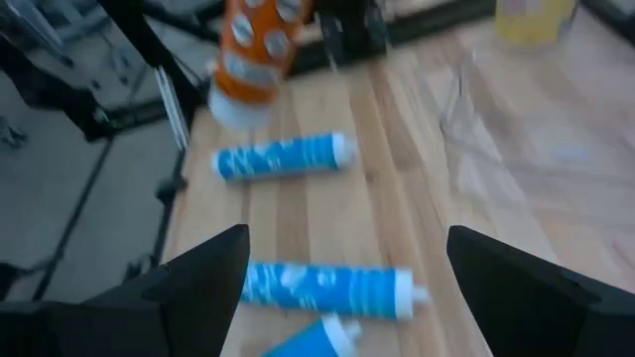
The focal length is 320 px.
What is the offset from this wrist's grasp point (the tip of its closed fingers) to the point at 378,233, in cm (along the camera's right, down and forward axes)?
(6.4, 4.8, 29.3)

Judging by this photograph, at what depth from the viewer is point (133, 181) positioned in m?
2.053

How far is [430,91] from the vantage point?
51.9 cm

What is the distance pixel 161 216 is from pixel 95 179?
2.090 m

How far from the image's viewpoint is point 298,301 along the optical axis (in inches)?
13.55

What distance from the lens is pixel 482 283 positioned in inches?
3.42

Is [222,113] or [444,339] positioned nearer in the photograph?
[222,113]

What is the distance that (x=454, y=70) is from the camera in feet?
1.737

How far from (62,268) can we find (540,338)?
2322 millimetres

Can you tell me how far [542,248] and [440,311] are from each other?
0.128m

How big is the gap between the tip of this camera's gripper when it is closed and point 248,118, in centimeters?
16.8

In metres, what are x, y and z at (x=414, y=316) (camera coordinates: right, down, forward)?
(0.100, 0.143, 0.335)

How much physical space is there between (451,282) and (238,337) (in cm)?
25.1

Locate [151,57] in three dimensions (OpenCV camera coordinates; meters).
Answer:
(-0.309, -0.228, 0.591)

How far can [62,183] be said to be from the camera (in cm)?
228.3

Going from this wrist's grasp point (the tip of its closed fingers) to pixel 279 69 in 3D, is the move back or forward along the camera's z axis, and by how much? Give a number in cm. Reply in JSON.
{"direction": "forward", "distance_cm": 11.8}

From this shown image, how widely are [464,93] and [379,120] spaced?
135 millimetres

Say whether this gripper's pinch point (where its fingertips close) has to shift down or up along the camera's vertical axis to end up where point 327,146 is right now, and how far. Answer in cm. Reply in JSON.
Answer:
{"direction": "up", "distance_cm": 6.6}

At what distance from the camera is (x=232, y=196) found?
0.512 m

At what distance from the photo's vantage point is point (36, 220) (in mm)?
2122

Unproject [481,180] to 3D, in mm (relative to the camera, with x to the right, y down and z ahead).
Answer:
(204, 1, 402)

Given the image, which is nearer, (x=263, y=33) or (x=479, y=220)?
(x=263, y=33)

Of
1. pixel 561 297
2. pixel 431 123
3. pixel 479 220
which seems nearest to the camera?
pixel 561 297

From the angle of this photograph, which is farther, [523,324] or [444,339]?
[444,339]

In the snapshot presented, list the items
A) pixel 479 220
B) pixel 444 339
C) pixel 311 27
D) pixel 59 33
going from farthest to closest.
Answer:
pixel 59 33 → pixel 311 27 → pixel 479 220 → pixel 444 339

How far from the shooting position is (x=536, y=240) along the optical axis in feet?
1.125

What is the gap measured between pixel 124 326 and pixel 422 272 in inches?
13.85
